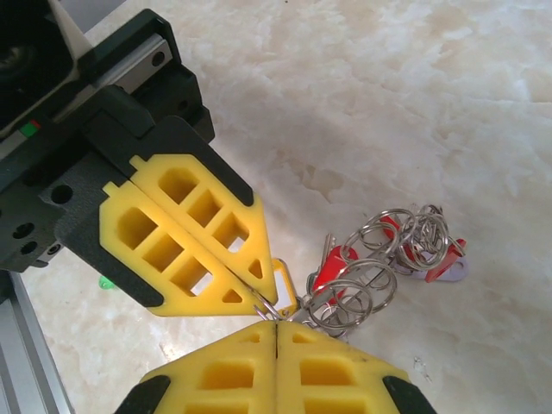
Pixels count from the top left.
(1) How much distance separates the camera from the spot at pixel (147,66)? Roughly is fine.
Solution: 13 centimetres
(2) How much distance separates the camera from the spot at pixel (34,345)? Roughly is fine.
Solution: 31 centimetres
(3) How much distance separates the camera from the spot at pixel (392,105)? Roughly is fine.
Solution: 31 centimetres
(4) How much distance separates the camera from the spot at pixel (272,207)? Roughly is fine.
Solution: 30 centimetres
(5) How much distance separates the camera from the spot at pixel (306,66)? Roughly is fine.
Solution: 37 centimetres
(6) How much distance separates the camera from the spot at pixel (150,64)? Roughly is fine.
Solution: 13 centimetres
